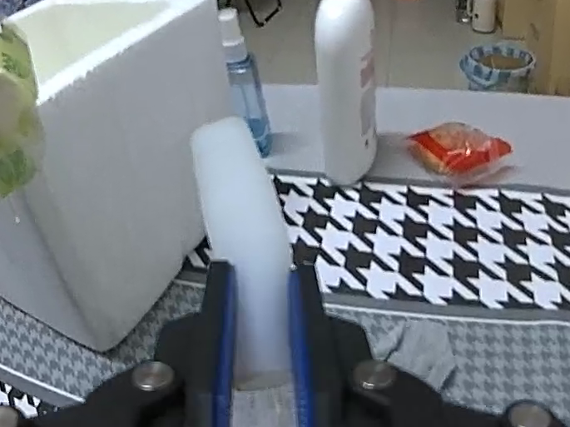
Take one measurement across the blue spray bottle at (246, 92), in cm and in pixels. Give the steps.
Actual size ≈ 13.1 cm
Endpoints: (226, 8), (262, 155)
Size in pixels = √((262 - 226)² + (155 - 8)²) = 151 px
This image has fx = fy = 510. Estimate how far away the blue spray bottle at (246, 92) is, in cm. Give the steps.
Depth = focal length × actual size / size in pixels = 510 × 13.1 / 151 = 44.2 cm
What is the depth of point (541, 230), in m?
0.32
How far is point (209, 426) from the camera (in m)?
0.07
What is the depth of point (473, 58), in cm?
170.2
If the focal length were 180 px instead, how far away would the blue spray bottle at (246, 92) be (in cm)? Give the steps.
Depth = focal length × actual size / size in pixels = 180 × 13.1 / 151 = 15.6 cm
